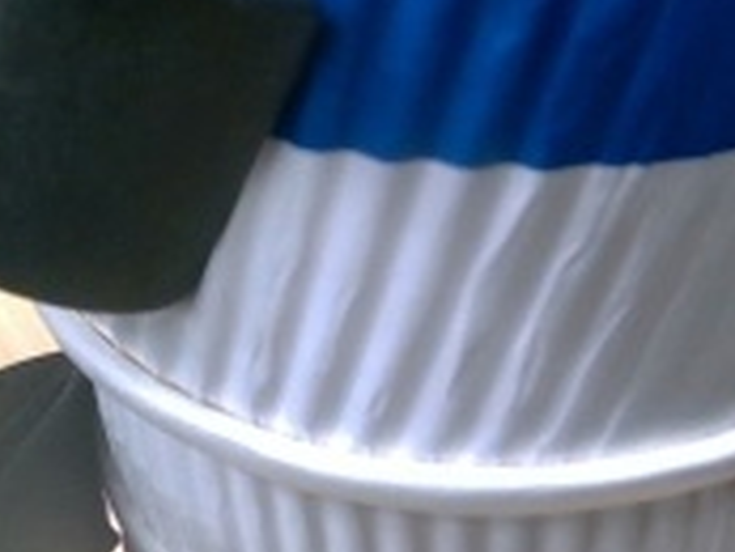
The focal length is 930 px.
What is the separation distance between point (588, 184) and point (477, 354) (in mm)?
11

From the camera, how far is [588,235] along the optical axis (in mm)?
44

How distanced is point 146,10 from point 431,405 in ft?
0.080

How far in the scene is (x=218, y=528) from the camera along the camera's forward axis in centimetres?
6.3

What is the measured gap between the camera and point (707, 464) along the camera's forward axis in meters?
0.054

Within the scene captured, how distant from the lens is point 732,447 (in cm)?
5.5

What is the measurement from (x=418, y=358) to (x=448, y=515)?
0.037ft

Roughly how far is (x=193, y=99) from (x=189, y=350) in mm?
15

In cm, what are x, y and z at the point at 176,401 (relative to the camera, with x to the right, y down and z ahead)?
(-1.2, 0.8, 5.7)

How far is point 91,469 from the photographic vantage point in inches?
3.29

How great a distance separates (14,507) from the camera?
0.231ft

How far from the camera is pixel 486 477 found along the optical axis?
53 millimetres

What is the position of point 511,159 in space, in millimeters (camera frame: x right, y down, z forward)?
(7, -5, 42)

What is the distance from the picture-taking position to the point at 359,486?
5.3 centimetres

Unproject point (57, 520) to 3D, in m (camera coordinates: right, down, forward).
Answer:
(-0.026, 0.021, 0.077)

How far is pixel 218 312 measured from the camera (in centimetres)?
6.0

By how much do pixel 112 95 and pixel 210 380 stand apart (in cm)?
1.8
